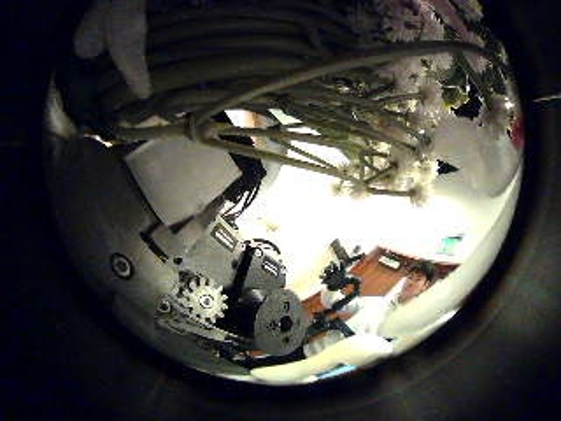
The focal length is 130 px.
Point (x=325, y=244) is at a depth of 115 cm.
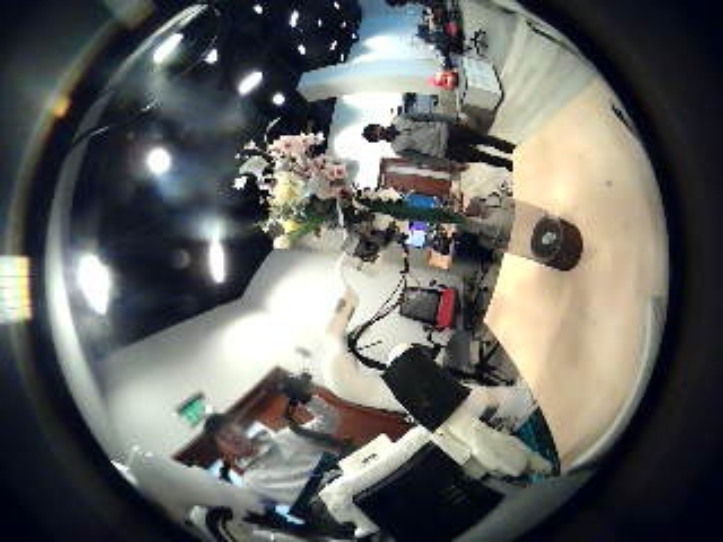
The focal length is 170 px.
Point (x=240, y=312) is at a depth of 200 cm.
